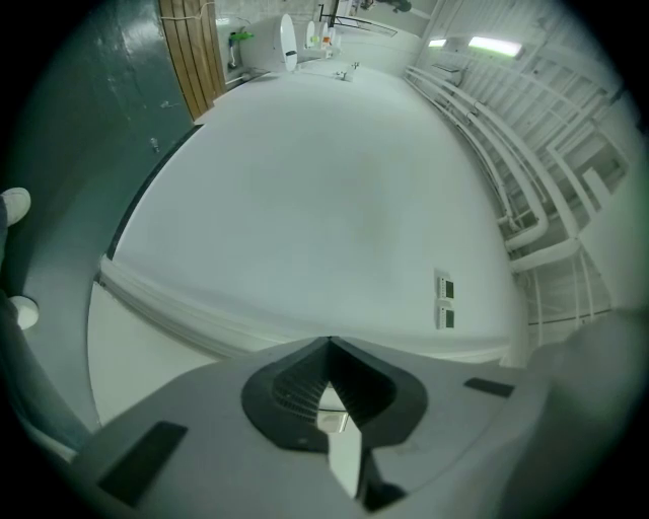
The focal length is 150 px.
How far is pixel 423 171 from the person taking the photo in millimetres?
757

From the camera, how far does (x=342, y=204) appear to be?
575 mm

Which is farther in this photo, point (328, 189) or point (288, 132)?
point (288, 132)

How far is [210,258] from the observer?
17.23 inches

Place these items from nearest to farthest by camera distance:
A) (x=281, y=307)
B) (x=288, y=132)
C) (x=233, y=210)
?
(x=281, y=307) → (x=233, y=210) → (x=288, y=132)

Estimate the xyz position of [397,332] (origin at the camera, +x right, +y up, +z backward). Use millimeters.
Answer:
(234, -236, -451)

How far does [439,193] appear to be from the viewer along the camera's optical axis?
719 mm

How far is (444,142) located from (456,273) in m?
1.427

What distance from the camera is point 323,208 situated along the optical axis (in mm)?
556

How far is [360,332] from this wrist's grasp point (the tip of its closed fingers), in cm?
37.9

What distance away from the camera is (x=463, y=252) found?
614 millimetres

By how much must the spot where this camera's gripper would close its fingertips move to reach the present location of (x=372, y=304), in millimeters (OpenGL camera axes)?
(142, -86, -361)

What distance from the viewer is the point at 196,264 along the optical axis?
42.4cm

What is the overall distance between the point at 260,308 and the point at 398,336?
0.444 meters

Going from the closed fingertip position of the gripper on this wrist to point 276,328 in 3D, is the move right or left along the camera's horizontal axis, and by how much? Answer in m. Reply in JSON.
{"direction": "left", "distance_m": 0.148}

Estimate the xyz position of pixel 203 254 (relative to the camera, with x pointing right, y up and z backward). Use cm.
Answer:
(-41.5, 2.2, -43.7)

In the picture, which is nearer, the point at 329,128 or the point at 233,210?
the point at 233,210

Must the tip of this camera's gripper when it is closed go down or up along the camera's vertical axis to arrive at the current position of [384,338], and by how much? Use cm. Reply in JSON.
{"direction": "down", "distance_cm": 19.1}

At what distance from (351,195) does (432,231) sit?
0.408 m

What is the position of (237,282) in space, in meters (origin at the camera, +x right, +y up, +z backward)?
(-0.271, -0.064, -0.430)

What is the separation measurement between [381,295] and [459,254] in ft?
1.644

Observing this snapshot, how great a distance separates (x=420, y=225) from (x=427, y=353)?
51.8 centimetres

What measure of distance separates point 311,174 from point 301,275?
0.437 metres

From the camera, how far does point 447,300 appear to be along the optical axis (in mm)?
518

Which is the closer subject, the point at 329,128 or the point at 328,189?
the point at 328,189

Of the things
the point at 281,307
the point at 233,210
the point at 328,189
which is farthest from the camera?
the point at 328,189

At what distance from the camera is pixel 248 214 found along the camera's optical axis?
0.505 meters
